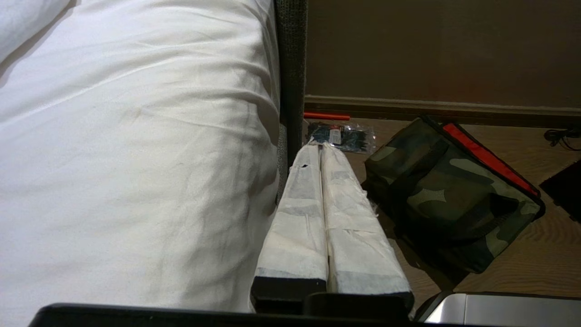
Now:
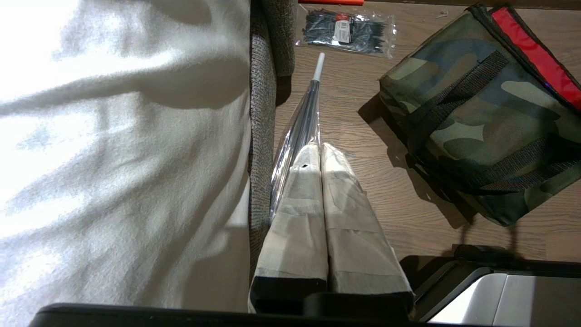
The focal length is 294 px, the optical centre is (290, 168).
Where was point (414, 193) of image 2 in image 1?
[405, 261]
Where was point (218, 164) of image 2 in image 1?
[270, 165]
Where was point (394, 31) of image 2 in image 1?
[374, 137]
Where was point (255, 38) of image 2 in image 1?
[280, 124]
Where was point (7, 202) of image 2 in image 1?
[224, 123]
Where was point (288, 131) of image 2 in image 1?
hidden
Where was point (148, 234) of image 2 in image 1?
[253, 163]
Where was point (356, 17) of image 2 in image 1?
[345, 127]
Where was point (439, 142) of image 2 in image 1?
[413, 205]
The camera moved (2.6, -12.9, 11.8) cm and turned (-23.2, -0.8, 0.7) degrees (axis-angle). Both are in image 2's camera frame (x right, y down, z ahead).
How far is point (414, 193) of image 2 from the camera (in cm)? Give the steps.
Match in image 1: (405, 261)
Lens distortion: small
With the camera's turn undone = (405, 261) rotated by (23.2, 0.8, -0.7) degrees = (405, 138)
Parallax in y = 138 - 193 = -55 px
Pixels from centre = 138 - 168 = -30 px
Depth = (focal length * move down - pixels from centre * move ahead) / parallax = (294 * (-12.9) - (-30) * 11.8) / (-55) = (-3792.6 - (-354)) / (-55) = -3438.6 / (-55) = 62.5 cm
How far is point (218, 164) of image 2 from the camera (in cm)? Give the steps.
Match in image 1: (270, 165)
Lens distortion: small
With the camera's turn undone = (270, 165) rotated by (23.2, 0.8, -0.7) degrees = (272, 39)
Parallax in y = 39 - 164 = -125 px
Pixels from centre = 39 - 168 = -129 px
Depth = (focal length * move down - pixels from centre * move ahead) / parallax = (294 * (-12.9) - (-129) * 11.8) / (-125) = (-3792.6 - (-1522.2)) / (-125) = -2270.4 / (-125) = 18.2 cm
